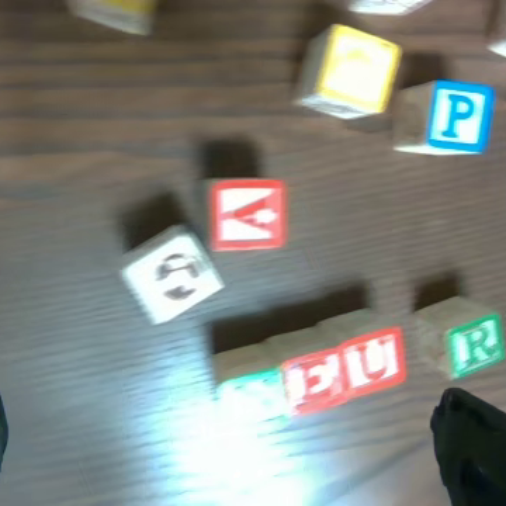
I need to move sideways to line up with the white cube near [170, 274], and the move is 1.9 cm to the left.
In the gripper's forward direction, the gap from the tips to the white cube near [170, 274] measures 10.2 cm.
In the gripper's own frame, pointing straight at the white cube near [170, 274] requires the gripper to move down.
